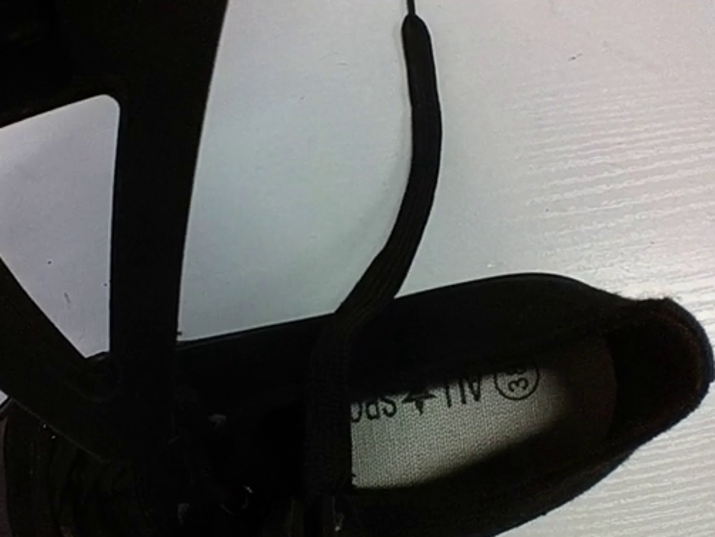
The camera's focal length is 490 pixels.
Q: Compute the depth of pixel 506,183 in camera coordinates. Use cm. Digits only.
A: 16.1
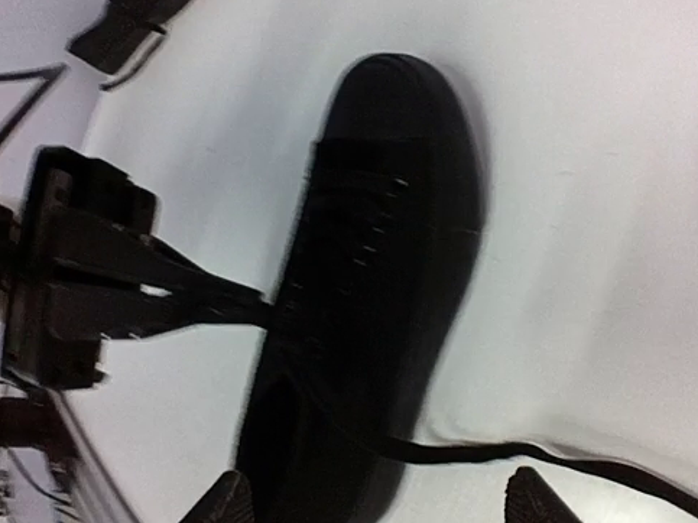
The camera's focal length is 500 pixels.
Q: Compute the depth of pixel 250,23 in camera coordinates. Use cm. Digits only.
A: 38.5
